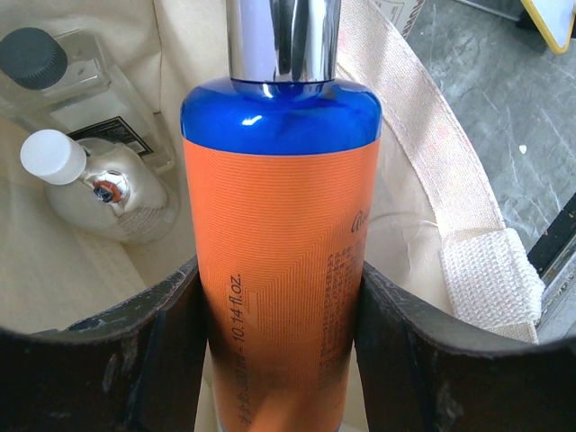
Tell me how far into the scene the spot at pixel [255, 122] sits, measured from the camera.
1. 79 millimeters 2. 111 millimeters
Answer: 1
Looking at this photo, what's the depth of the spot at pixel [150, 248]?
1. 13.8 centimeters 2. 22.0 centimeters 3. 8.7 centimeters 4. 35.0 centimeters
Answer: 4
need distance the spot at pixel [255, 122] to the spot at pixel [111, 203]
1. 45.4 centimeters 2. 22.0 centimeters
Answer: 2
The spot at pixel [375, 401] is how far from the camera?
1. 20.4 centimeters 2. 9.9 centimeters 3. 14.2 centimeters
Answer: 2
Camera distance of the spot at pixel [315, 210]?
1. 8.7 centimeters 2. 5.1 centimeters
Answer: 1
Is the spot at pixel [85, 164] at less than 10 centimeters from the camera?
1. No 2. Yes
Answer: 1
